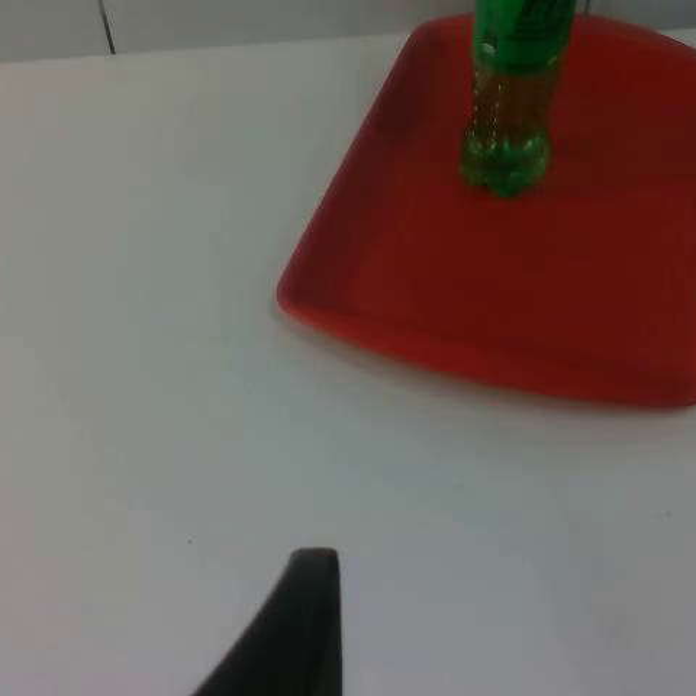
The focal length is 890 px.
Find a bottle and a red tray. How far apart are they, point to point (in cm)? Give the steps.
Bottle: pixel (519, 35), depth ≈ 51.1 cm
Red tray: pixel (577, 289), depth ≈ 55.1 cm
Offset across the image ≈ 14.8 cm
Depth offset = 55.1 - 51.1 = 4.0 cm
Distance = √(offset across the image² + depth offset²) = √(14.8² + 4.0²) = 15.3 cm
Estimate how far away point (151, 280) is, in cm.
55.9
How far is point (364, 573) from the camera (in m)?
0.43
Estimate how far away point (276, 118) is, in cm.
67.2
